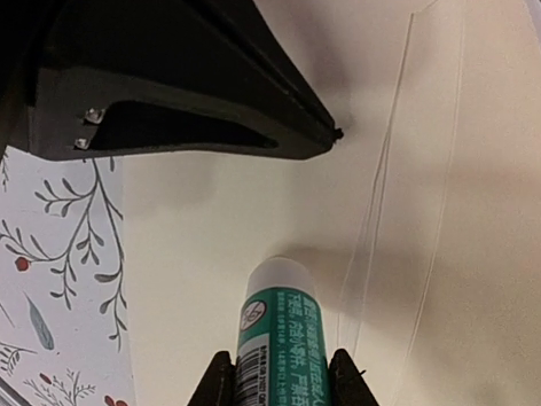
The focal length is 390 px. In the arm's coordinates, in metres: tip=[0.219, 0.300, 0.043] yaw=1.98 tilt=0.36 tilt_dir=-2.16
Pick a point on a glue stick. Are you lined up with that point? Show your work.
Glue stick: at (277, 312)
Going straight down, the gripper lands at: (302, 304)
Error right in the image ≈ -0.001 m
Error up in the image ≈ 0.016 m, after correcting for the viewing angle (in raw pixels, the point is below the landing spot)
Image right, in the arm's axes = (cos(yaw), sin(yaw)) = (cos(1.98), sin(1.98)) = (-0.398, 0.917)
Image up, in the arm's axes = (-sin(yaw), cos(yaw)) = (-0.917, -0.398)
Move = error right · image right + error up · image up = -0.001 · (-0.398, 0.917) + 0.016 · (-0.917, -0.398) = (-0.014, -0.007) m
New position = tip + move = (0.219, 0.300) + (-0.014, -0.007) = (0.205, 0.293) m
Length of the move = √((-0.014)² + (-0.007)²) = 0.016 m
Lined up (within 0.02 m)? 0.016 < 0.02, so yes
